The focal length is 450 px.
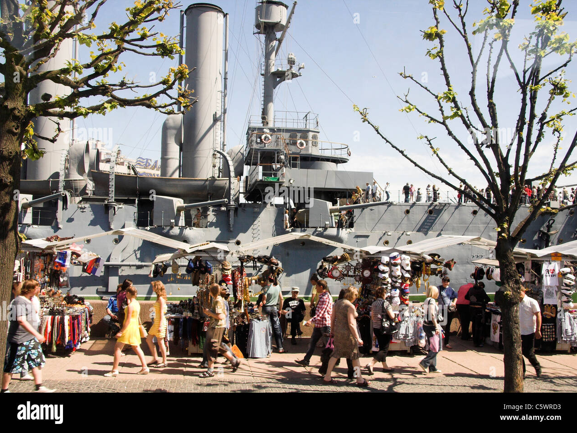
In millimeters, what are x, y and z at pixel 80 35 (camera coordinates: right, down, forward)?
(-2541, -2204, 5508)

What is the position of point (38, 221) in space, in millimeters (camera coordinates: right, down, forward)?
(-9624, 209, 17389)

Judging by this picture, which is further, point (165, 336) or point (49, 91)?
point (49, 91)

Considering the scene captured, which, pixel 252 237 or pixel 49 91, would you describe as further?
pixel 49 91

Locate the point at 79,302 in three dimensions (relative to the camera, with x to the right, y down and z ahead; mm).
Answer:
(-4460, 1838, 9647)

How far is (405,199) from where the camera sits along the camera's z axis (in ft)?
66.4

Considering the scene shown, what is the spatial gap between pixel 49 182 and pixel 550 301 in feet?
64.5

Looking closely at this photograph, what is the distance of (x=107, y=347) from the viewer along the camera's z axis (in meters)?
9.01

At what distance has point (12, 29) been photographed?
5438 mm

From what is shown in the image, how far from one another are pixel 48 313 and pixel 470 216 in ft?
54.4

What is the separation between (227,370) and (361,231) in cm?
1207

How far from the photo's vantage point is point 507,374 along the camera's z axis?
5309 millimetres

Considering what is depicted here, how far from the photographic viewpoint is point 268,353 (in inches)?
336

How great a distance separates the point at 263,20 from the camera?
81.6ft

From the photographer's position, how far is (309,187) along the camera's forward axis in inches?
803

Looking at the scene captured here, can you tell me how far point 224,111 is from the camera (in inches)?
908

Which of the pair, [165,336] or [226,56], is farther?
[226,56]

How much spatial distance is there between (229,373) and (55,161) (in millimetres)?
19496

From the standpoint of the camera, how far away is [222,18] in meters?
23.5

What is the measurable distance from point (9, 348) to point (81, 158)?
16.6 meters

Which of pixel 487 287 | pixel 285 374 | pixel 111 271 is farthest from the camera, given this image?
pixel 487 287

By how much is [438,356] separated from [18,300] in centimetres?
720

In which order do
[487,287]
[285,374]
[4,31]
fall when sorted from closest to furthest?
[4,31], [285,374], [487,287]
